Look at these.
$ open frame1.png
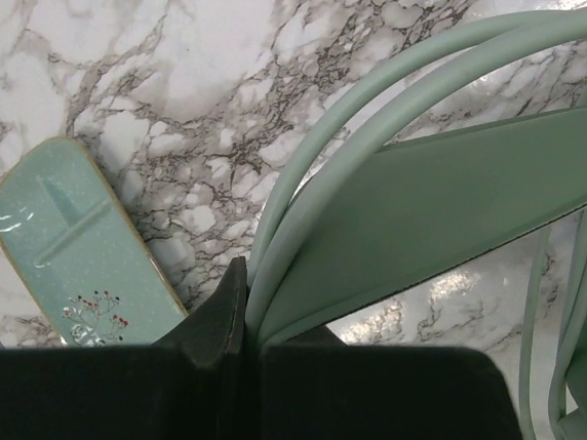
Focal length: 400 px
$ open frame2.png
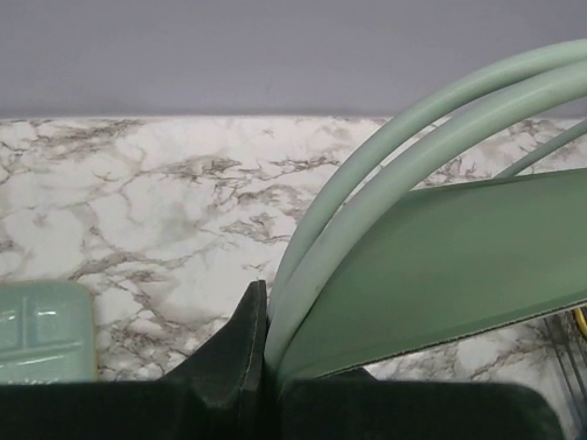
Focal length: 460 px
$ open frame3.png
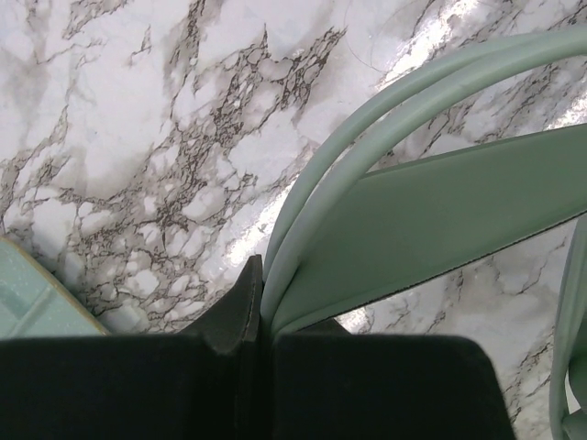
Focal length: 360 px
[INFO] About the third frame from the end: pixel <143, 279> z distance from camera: 34.6 centimeters
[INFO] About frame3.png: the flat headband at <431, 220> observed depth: 8.1 centimeters
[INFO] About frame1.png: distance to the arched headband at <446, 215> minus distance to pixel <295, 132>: -21.2 centimeters
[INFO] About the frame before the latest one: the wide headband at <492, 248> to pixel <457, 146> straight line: 2.0 centimeters
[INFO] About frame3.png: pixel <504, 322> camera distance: 27.4 centimeters
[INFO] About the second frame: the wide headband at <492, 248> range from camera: 8.2 centimeters
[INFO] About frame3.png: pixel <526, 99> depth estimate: 24.3 centimeters
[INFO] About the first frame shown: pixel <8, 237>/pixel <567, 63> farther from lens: Pixel <8, 237>
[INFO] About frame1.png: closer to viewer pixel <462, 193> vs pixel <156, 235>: Pixel <462, 193>
